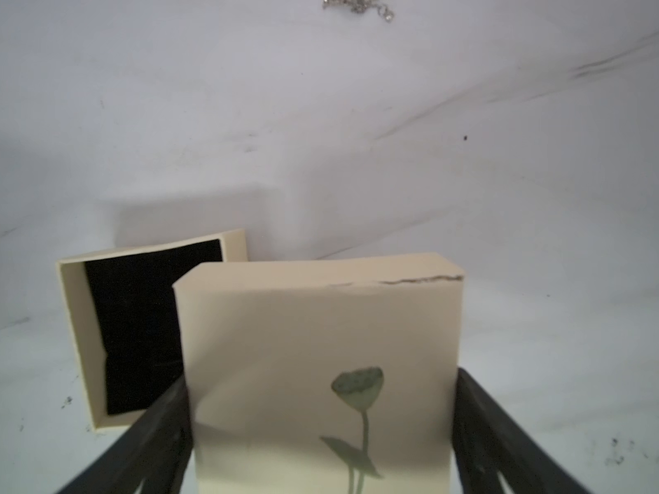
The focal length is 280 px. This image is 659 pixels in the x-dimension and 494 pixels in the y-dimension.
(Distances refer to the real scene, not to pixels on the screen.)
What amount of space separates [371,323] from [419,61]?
13.6cm

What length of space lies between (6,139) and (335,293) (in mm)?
219

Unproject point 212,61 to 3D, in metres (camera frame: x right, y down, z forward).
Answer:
(-0.065, -0.096, 0.147)

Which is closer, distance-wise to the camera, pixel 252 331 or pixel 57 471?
pixel 252 331

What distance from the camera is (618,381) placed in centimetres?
16.3

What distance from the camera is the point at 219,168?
0.15 m

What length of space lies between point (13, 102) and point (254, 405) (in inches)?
8.53

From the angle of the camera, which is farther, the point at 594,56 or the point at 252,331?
the point at 594,56

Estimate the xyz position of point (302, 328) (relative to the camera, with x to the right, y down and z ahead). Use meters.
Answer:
(-0.008, 0.022, 0.080)

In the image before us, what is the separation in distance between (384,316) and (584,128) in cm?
15.7

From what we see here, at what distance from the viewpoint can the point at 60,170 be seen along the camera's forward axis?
0.503 feet

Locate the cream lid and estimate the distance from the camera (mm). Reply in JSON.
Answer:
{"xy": [314, 333], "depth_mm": 81}

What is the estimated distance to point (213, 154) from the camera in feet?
0.50

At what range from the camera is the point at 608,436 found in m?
0.17

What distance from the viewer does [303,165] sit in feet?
0.50

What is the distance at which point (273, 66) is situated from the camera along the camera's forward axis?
0.15 meters

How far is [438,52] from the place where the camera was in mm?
147

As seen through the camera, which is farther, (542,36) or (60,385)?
(60,385)
